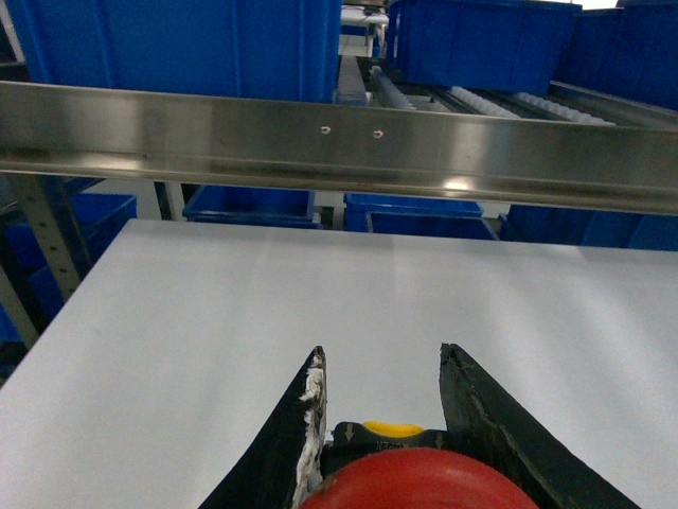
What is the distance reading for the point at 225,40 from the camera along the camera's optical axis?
1.383 feet

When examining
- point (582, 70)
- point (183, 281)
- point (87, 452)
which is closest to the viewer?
point (87, 452)

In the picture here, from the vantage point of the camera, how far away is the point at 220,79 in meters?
0.44

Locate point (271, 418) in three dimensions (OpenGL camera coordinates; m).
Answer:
(-0.013, -0.027, -0.075)

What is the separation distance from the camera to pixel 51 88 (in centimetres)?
42.3

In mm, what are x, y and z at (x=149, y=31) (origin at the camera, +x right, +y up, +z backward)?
(-193, 226, -417)

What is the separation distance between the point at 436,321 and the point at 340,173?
0.20 m

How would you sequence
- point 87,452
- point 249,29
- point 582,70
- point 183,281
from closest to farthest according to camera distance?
point 87,452 → point 249,29 → point 183,281 → point 582,70

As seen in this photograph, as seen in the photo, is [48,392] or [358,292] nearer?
[48,392]

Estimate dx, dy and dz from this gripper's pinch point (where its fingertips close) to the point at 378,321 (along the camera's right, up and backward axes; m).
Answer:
(0.024, -0.040, -0.357)

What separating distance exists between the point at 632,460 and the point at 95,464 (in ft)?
1.41

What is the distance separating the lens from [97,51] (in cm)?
42.5

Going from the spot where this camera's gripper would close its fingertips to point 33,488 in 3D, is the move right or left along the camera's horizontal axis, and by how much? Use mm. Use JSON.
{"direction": "left", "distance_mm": 237}

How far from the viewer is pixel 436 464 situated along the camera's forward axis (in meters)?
0.06

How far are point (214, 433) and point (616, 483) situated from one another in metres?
0.32

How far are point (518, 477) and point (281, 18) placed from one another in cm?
44.8

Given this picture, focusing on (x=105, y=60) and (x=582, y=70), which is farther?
(x=582, y=70)

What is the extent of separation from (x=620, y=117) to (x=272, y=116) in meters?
0.62

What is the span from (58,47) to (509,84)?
2.691ft

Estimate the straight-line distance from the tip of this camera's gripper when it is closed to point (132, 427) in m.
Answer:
0.33

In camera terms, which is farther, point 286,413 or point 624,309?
point 624,309

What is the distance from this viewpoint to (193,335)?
43.0 cm

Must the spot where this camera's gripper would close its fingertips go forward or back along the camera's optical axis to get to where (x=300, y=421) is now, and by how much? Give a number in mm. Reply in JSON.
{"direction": "back", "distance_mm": 27}

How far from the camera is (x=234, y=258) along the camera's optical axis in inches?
20.69

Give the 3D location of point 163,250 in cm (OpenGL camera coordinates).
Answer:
(-22.7, 1.5, -52.8)

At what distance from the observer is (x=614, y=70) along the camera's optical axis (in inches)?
32.81

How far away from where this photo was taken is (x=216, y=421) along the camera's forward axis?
35.9cm
